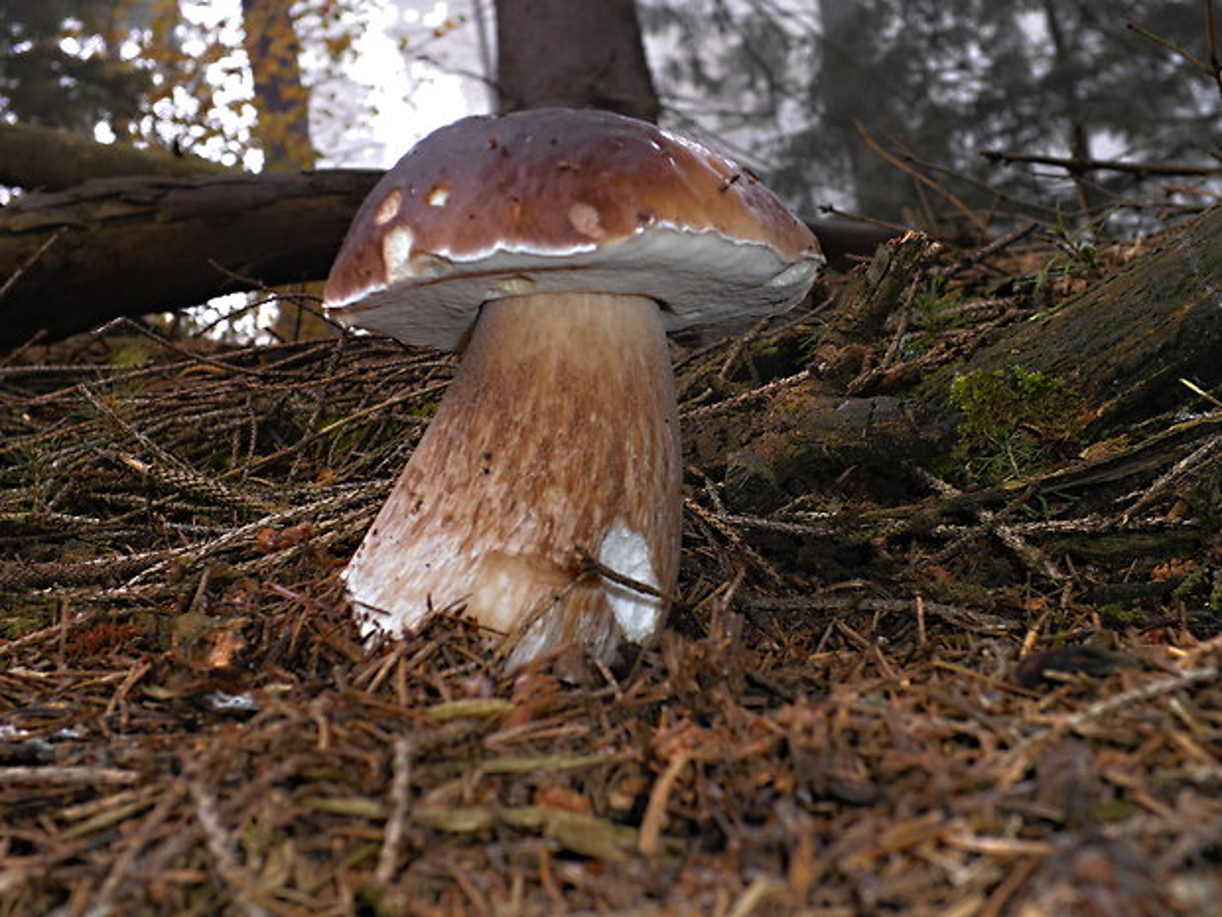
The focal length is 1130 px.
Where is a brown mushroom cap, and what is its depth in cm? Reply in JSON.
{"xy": [566, 227], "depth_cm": 29.5}
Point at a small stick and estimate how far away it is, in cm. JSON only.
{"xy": [397, 811], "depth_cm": 23.2}
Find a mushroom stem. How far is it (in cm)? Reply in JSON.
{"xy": [539, 484], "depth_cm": 33.9}
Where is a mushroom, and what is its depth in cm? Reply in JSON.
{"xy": [550, 361], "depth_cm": 35.3}
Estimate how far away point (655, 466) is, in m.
0.354
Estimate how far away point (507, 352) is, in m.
0.358
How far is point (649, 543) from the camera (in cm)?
34.2
